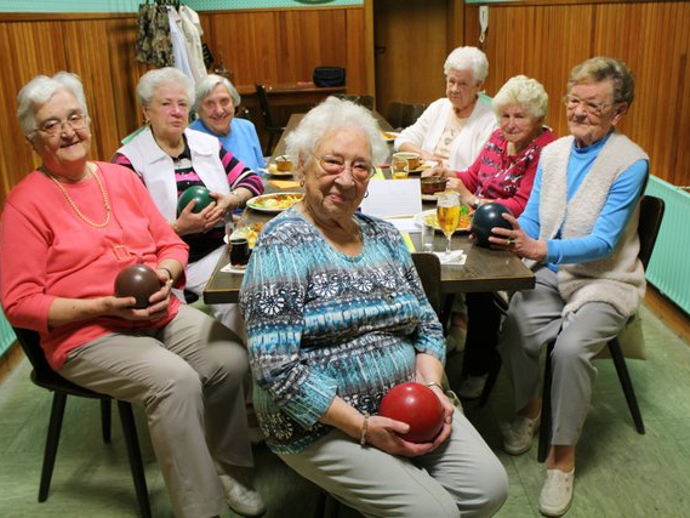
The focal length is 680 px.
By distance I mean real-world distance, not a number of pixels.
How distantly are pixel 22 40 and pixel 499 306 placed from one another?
274 cm

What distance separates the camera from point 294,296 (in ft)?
5.24

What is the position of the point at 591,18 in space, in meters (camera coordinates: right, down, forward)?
(1.59, -1.56, 4.39)

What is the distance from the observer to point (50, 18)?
391cm

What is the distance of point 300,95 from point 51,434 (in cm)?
572

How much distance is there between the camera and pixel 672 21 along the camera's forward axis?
3.49m

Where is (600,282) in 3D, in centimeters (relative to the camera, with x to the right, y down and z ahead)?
(88, 8, 234)

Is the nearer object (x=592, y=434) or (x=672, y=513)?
(x=672, y=513)

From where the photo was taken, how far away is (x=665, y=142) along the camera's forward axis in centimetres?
358

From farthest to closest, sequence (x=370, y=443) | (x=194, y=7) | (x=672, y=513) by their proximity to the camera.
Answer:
1. (x=194, y=7)
2. (x=672, y=513)
3. (x=370, y=443)

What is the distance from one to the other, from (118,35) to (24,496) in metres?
3.95

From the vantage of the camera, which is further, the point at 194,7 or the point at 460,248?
the point at 194,7

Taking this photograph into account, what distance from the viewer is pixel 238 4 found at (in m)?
7.63

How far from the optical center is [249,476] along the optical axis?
231 centimetres

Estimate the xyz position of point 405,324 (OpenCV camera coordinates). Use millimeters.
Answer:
(158, 171, 1775)

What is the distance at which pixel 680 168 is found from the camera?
343 cm

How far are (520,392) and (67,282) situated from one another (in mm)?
1582

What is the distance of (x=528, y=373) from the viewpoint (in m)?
2.43

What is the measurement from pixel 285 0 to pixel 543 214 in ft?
19.6

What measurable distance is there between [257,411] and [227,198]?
1229mm

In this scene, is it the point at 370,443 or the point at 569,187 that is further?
the point at 569,187

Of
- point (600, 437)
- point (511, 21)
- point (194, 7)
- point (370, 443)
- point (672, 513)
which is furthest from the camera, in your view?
point (194, 7)

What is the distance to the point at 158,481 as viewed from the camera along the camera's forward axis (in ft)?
7.84
